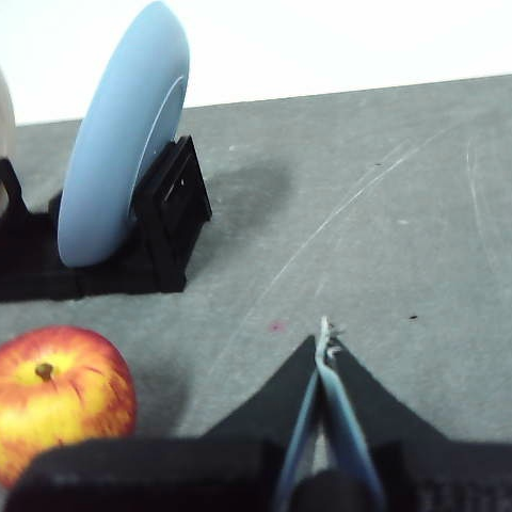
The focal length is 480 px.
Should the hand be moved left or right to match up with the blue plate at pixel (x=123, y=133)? Pretty sure it's left.
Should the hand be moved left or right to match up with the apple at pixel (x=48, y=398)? Pretty sure it's left.
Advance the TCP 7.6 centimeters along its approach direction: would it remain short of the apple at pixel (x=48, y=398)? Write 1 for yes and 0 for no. 0
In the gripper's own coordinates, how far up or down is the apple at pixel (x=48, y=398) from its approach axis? The up/down move of the end effector in its own frame that lines it up with the apple at pixel (x=48, y=398) is 5.7 centimeters down.
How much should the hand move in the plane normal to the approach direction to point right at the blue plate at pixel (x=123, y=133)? You'd move 11.3 centimeters to the left and 3.7 centimeters up.
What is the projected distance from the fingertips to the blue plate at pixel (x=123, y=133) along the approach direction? Estimated 16.6 centimeters.
